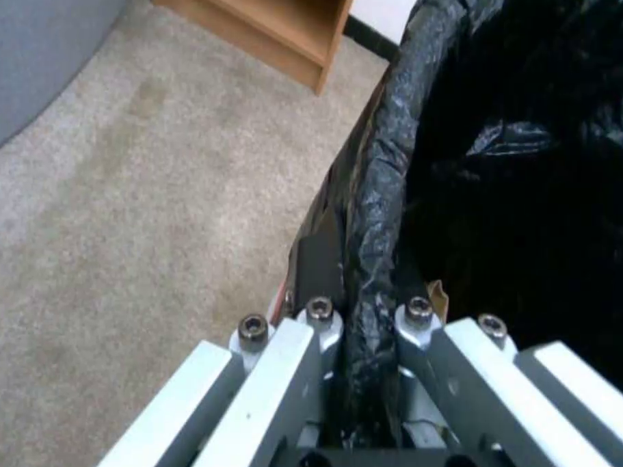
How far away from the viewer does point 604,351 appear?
0.201 metres

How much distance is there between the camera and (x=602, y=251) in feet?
0.628

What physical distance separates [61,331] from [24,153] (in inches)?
8.15

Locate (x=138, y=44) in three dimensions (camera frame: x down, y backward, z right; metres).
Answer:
(-0.268, -0.629, -0.325)

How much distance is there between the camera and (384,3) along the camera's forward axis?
95.8 centimetres

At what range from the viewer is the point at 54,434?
316 mm

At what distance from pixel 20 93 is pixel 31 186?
0.092 meters

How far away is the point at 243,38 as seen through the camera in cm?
74.2

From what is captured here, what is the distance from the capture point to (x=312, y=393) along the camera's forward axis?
0.083 metres

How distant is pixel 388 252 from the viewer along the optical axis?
9.6 centimetres

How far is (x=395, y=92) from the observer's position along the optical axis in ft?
0.372

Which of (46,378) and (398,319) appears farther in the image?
(46,378)

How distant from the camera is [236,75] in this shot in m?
0.700

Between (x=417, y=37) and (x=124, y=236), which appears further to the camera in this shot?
(x=124, y=236)

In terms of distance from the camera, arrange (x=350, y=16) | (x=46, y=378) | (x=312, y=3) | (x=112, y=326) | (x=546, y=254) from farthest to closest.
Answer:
(x=350, y=16)
(x=312, y=3)
(x=112, y=326)
(x=46, y=378)
(x=546, y=254)

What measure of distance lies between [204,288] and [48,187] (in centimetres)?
21.9

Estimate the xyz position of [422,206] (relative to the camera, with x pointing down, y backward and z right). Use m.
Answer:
(-0.013, -0.210, 0.071)

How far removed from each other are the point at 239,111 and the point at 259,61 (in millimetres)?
164

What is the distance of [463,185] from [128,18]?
2.293 ft

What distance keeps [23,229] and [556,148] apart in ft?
1.703

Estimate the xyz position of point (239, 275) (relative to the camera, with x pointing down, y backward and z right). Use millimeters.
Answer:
(44, -473, -101)

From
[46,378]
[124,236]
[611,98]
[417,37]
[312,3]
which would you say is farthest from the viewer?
[312,3]

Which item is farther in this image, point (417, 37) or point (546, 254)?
point (546, 254)
